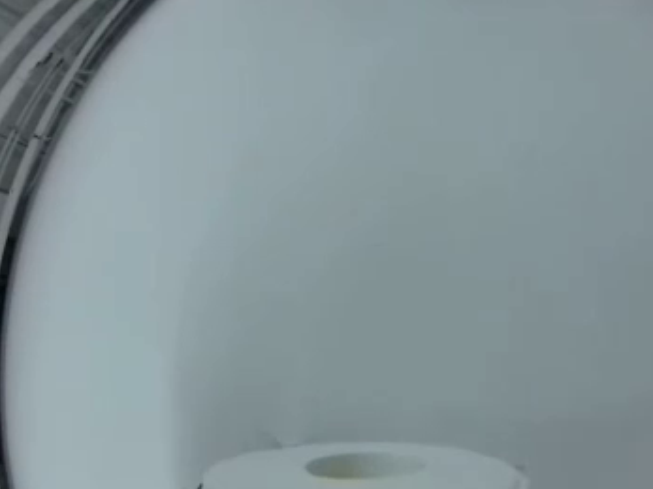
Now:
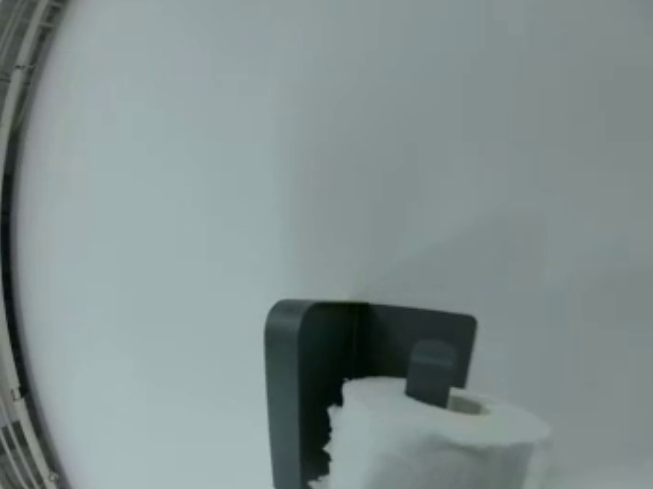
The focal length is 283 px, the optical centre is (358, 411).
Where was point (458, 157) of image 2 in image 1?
[412, 277]
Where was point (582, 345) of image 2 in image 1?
[561, 476]
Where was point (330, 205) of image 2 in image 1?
[281, 331]
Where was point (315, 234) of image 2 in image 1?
[266, 361]
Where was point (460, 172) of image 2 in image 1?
[415, 294]
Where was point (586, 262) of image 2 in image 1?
[559, 383]
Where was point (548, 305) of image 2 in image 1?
[519, 437]
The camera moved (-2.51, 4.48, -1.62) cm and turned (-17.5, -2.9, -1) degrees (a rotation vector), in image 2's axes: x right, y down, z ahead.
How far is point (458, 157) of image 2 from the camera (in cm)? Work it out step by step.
Same point in image 1: (412, 277)
Lens distortion: too large to triangulate
Depth by eye: about 16.0 cm
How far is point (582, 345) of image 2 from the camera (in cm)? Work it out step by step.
Same point in image 1: (561, 476)
Lens distortion: too large to triangulate
Depth by eye: about 17.6 cm
